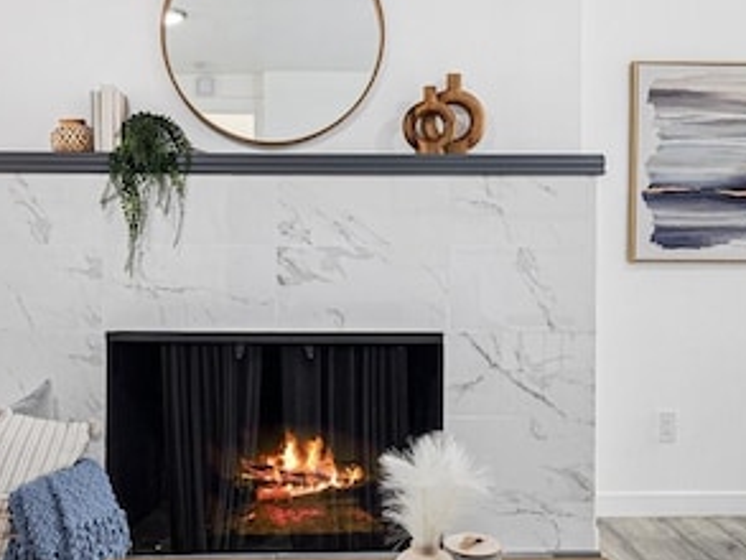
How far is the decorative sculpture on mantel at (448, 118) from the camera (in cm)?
347.1
